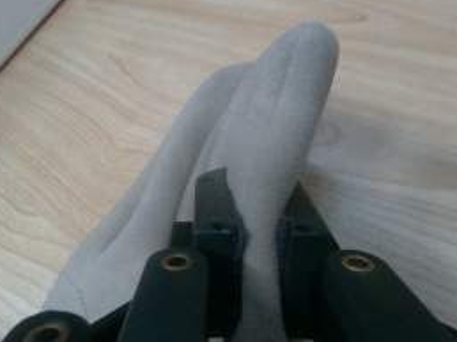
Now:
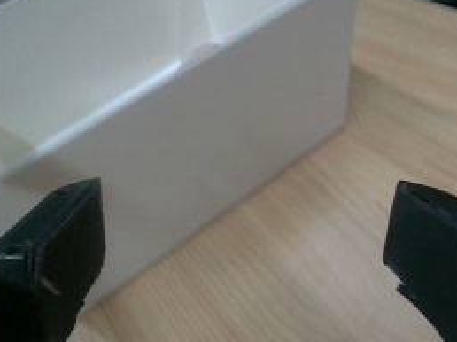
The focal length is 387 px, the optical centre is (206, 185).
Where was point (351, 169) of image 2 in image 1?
[82, 30]
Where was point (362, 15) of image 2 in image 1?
out of view
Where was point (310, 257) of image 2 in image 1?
[33, 151]
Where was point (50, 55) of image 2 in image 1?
out of view
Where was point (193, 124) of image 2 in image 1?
out of view
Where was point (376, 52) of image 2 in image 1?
out of view
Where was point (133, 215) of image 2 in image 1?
out of view
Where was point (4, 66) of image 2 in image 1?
out of view
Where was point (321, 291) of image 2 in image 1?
[44, 186]
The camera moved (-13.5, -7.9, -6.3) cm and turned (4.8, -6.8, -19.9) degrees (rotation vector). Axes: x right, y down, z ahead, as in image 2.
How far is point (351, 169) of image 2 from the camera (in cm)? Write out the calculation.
Same point in image 1: (82, 30)
Lens distortion: small
Corrected for the turn = (82, 30) rotated by (-4.8, 6.8, 19.9) degrees = (184, 46)
Disparity in x = 184 − 351 = -167 px
Pixels from centre = 184 − 206 = -22 px
Depth = (focal length × move right − pixels from centre × move ahead) ÷ disparity = (387 × (-13.5) − (-22) × (-6.3)) ÷ (-167) = (-5224.5 − 138.6) ÷ (-167) = -5363.1 ÷ (-167) = 32.1 cm
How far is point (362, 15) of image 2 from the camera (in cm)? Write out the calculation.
Same point in image 1: out of view, so can't triangulate
Depth by eye ≈ 44.2 cm
